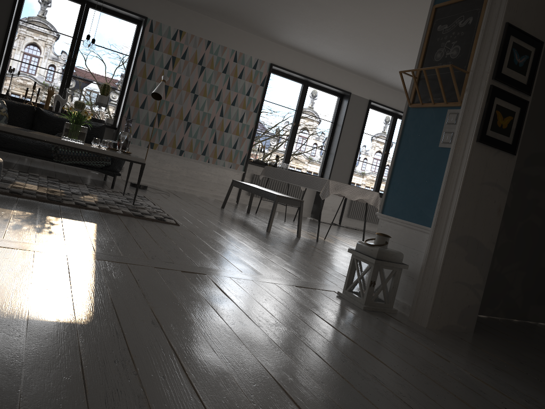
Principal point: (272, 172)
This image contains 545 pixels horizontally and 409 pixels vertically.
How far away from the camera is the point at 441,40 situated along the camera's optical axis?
333 centimetres

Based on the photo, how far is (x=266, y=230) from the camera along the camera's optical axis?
5.61m

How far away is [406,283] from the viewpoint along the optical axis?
10.2ft

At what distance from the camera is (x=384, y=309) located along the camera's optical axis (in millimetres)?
2996

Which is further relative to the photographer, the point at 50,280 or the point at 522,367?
the point at 522,367

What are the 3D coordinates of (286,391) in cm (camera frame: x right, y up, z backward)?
(5, -72, -154)

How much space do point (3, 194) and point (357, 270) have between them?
2.82 metres

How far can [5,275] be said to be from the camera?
1968mm

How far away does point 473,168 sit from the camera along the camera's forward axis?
9.49 feet

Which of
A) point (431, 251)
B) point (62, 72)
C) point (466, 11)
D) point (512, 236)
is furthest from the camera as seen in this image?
point (62, 72)

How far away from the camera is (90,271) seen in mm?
2311

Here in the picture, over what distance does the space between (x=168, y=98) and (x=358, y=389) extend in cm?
676

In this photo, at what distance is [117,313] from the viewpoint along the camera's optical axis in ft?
6.11

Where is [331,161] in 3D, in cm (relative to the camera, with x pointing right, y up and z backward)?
(118, 21, -935)

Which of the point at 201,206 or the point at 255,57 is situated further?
the point at 255,57

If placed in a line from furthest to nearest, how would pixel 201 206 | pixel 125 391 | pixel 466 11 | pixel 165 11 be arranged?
pixel 165 11, pixel 201 206, pixel 466 11, pixel 125 391

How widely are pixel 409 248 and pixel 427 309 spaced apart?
1.41 feet

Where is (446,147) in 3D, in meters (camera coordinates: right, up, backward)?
(1.13, 0.16, -3.07)

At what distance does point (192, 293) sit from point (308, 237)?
3822 mm

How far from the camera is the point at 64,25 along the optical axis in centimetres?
3469

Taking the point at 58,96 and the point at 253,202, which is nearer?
the point at 58,96

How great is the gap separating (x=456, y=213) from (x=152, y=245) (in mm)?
2015

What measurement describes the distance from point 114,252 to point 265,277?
99 cm
